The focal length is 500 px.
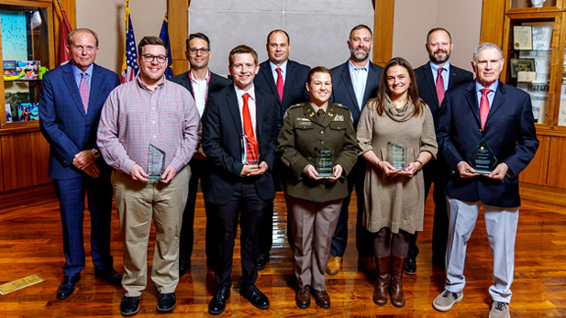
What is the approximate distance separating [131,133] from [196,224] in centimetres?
206

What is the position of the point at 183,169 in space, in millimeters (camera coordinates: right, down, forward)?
(-588, 65, 2926)

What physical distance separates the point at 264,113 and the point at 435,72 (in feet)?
4.38

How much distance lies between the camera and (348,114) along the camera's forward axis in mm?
2975

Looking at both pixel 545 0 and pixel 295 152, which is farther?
pixel 545 0

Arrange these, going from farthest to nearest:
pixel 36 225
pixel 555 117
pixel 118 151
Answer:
1. pixel 555 117
2. pixel 36 225
3. pixel 118 151

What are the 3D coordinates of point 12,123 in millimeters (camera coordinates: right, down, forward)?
(-2751, -364, 5055)

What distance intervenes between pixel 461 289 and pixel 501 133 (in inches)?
39.2

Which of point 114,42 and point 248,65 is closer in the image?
point 248,65

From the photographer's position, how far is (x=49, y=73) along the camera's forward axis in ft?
9.91

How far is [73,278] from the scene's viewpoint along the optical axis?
10.6ft

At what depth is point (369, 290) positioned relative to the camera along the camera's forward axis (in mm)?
3293

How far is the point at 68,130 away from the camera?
304 cm

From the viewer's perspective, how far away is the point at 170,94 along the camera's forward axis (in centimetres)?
282

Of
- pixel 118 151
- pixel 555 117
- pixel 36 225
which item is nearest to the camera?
pixel 118 151

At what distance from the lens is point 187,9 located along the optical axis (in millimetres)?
5977

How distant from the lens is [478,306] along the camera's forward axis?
3.08m

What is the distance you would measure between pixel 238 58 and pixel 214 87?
62 cm

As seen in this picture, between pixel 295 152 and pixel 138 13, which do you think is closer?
pixel 295 152

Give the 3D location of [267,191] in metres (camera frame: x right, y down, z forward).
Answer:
(-0.09, 0.20, 2.95)

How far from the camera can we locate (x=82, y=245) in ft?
10.6

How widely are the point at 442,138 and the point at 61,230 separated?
11.1 feet

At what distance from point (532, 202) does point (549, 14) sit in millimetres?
2069
